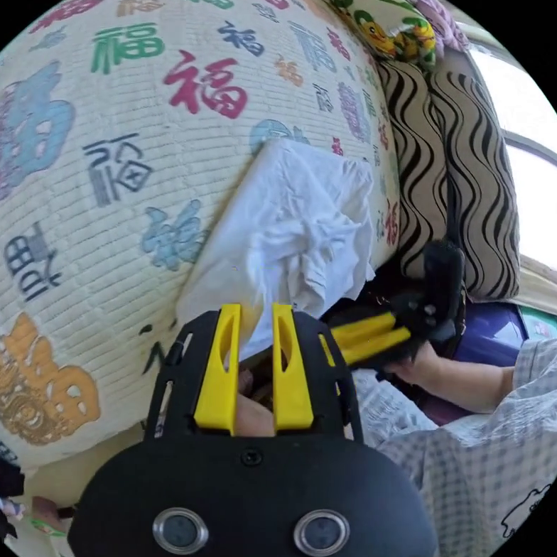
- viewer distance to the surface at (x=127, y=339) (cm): 16.9
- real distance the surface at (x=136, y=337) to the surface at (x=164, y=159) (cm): 19.2
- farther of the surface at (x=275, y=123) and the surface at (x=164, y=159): surface at (x=275, y=123)
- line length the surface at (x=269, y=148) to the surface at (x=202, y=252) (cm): 16.1
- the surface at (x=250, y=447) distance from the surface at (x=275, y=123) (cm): 34.0
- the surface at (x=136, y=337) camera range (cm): 17.7
